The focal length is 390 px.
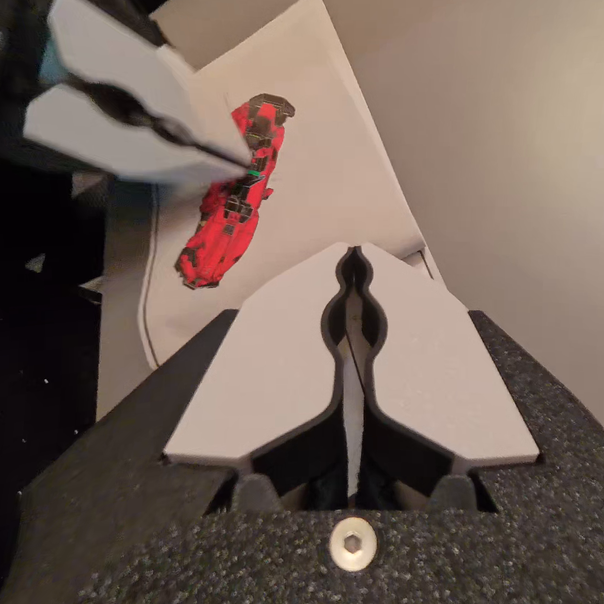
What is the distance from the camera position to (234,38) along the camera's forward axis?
10.08 inches

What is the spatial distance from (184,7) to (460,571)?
1.255 feet

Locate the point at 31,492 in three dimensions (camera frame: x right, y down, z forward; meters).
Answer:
(-0.124, 0.088, 0.217)

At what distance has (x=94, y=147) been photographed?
7.27 inches

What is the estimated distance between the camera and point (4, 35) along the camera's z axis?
16.8cm

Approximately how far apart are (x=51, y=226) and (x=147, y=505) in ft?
1.142

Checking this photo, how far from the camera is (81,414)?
0.234 metres

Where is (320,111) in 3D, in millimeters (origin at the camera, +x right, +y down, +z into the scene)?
(12, -99, 195)

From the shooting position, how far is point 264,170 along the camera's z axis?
7.92 inches

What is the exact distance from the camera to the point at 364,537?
0.176 ft

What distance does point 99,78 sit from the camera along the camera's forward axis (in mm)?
171

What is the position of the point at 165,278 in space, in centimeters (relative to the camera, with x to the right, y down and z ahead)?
(-6.6, -1.4, 21.5)

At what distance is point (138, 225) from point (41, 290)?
105mm

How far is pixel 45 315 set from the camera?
0.285 metres

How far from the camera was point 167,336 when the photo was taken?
20.0cm
